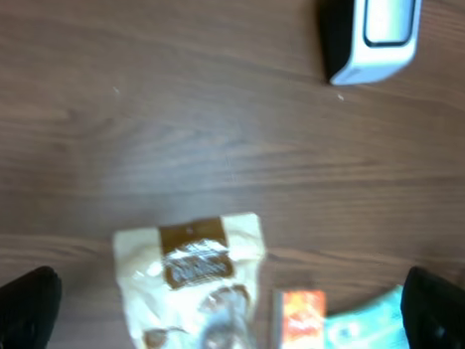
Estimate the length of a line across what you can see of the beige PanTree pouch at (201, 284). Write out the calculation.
Actual size ≈ 13.5 cm
Opposite edges: (123, 293), (256, 279)
Size in the image = √((256 - 123)² + (293 - 279)²) = 134 px
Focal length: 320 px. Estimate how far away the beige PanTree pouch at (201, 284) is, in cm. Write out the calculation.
Depth = focal length · actual size / size in the image = 320 · 13.5 / 134 = 32.2 cm
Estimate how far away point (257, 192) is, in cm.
36.9
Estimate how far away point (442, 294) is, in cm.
7.6
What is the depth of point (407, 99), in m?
0.448
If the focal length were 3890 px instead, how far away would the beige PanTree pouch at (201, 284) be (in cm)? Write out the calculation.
Depth = focal length · actual size / size in the image = 3890 · 13.5 / 134 = 391.9 cm
